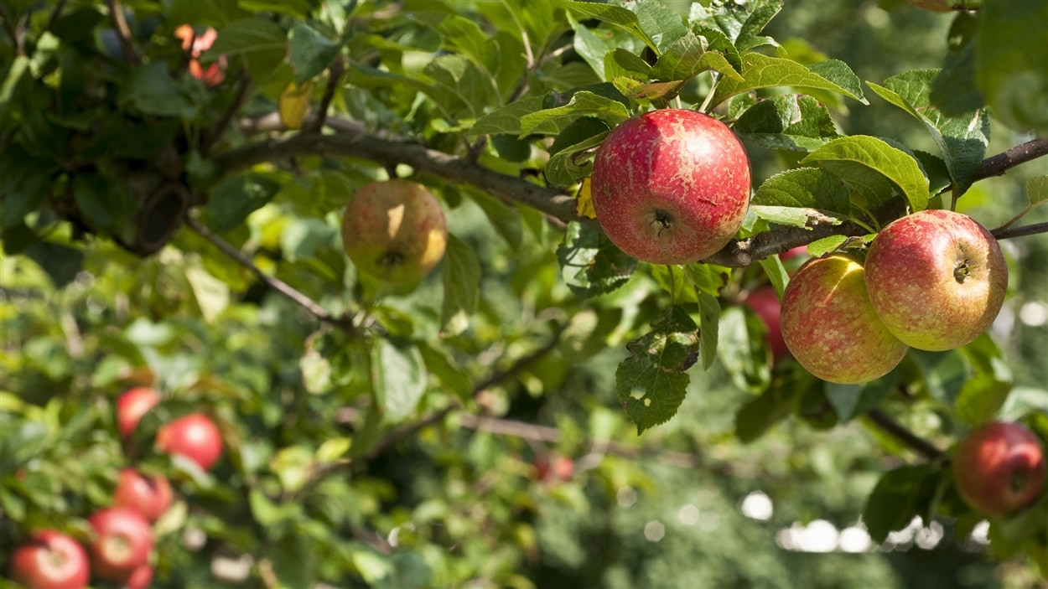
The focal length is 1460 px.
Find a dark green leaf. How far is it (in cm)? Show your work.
Location: (658, 369)
Endpoints: (637, 433), (682, 307)
Apparent size = sqrt((682 - 637)**2 + (433 - 307)**2) = 134 px
Physical size ~ 6.3 cm
Distance = focal length * physical size / apparent size = 1460 * 6.3 / 134 = 68.6 cm
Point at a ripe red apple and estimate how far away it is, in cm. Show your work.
Location: (671, 187)
Endpoints: (595, 209), (749, 162)
Apparent size = sqrt((749 - 595)**2 + (209 - 162)**2) = 161 px
Physical size ~ 6.7 cm
Distance = focal length * physical size / apparent size = 1460 * 6.7 / 161 = 60.8 cm
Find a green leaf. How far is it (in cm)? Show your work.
Location: (789, 76)
Endpoints: (722, 79), (856, 76)
Apparent size = sqrt((856 - 722)**2 + (79 - 76)**2) = 134 px
Physical size ~ 5.7 cm
Distance = focal length * physical size / apparent size = 1460 * 5.7 / 134 = 62.1 cm
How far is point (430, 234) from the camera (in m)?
0.889
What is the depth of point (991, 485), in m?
0.992
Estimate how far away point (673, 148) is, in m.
0.606
